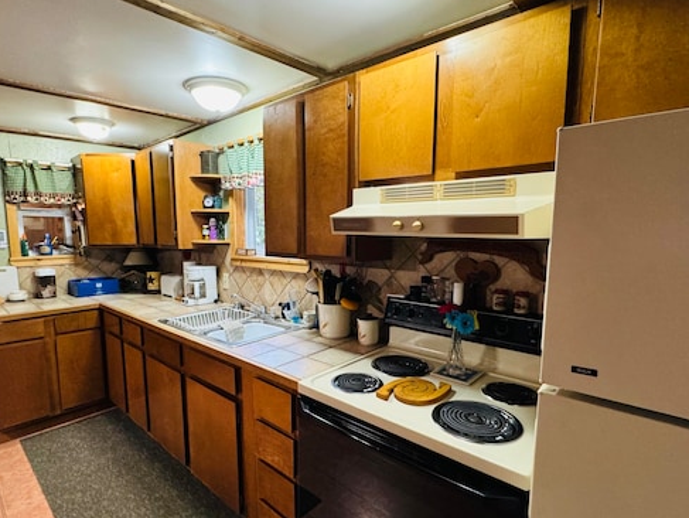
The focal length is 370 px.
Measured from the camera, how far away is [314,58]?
78.6 inches

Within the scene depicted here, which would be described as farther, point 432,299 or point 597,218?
point 432,299

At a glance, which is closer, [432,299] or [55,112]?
[432,299]

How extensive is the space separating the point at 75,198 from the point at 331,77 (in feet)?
9.06

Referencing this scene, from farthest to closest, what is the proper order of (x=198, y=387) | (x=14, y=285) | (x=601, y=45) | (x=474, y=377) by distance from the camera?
(x=14, y=285) → (x=198, y=387) → (x=474, y=377) → (x=601, y=45)

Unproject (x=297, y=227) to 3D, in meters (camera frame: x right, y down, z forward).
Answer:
(-0.24, -0.16, 1.90)

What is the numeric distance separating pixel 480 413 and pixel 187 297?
2.46 metres

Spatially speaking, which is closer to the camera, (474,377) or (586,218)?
(586,218)

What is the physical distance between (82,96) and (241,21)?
4.66 ft

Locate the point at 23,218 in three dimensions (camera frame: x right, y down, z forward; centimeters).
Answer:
(-284, -35, 325)

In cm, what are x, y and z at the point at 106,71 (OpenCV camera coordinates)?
(-130, -102, 204)

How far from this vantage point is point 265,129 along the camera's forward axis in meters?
2.02

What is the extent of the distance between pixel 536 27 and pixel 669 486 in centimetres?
121

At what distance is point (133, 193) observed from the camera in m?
3.24

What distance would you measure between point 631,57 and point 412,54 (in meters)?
0.71

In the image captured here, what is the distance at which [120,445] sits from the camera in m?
2.57

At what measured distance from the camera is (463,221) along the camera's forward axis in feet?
3.82

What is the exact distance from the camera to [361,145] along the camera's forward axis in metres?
1.63

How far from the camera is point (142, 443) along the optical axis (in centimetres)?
259

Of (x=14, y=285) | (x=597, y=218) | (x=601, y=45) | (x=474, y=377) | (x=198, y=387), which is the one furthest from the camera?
(x=14, y=285)

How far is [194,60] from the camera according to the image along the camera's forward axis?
1928 mm

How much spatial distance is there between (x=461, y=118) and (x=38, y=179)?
143 inches

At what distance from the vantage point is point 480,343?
152cm
